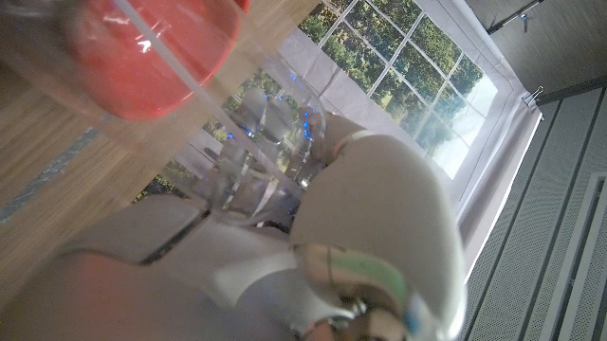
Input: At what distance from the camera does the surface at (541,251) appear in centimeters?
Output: 112.9 cm
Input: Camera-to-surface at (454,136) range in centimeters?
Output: 72.5 cm
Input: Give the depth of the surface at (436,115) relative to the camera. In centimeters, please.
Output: 71.0 cm
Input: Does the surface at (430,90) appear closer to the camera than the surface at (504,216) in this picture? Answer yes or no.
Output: Yes
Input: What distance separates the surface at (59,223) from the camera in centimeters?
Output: 29.2 cm
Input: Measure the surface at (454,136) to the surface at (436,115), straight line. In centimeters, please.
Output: 9.7 cm
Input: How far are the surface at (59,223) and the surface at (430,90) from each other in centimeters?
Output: 91.9 cm
